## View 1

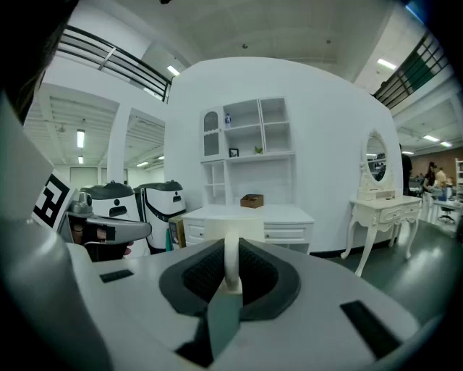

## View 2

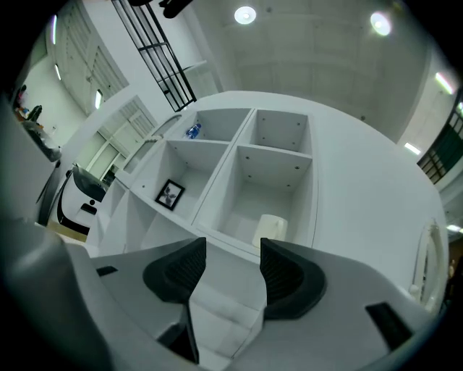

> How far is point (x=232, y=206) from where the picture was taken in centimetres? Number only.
49.5
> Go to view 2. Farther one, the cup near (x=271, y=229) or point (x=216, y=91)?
point (x=216, y=91)
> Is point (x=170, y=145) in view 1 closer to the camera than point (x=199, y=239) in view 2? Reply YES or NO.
NO
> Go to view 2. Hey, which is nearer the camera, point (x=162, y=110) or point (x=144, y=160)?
point (x=144, y=160)
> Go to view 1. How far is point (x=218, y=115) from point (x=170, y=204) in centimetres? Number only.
119.2
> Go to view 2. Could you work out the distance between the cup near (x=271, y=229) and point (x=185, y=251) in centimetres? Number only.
24.3
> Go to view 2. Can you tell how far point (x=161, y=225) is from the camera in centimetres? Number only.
56.5
